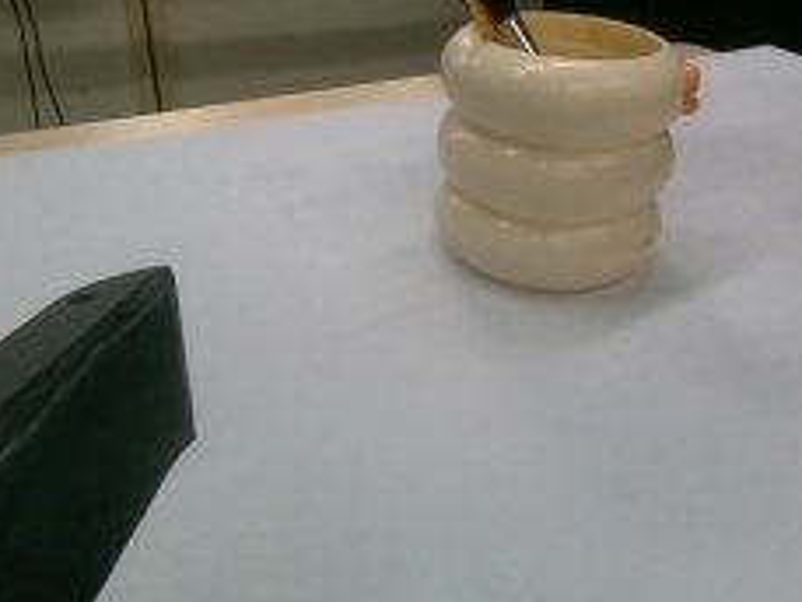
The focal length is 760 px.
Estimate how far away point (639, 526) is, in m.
0.22
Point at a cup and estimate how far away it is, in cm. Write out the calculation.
Pixel: (555, 138)
Edges: (438, 145), (673, 156)
Apparent size = sqrt((673 - 438)^2 + (156 - 145)^2) = 235 px
True size: about 9.6 cm
Depth = focal length * true size / apparent size = 760 * 9.6 / 235 = 31.0 cm
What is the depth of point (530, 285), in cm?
31.6
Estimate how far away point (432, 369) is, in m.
0.28
